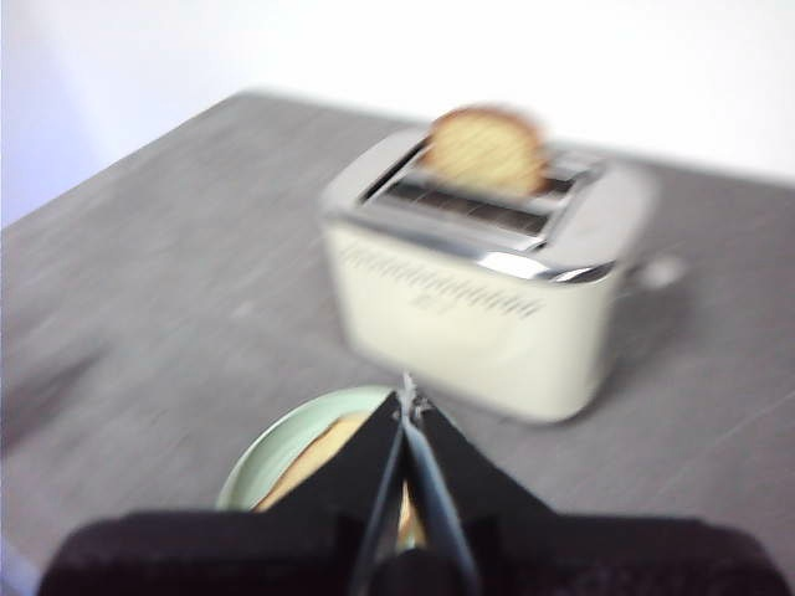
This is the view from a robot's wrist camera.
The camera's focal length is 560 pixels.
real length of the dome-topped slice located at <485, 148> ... 10.4 centimetres
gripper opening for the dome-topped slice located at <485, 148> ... 6.7 centimetres
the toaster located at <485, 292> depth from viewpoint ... 40.3 centimetres
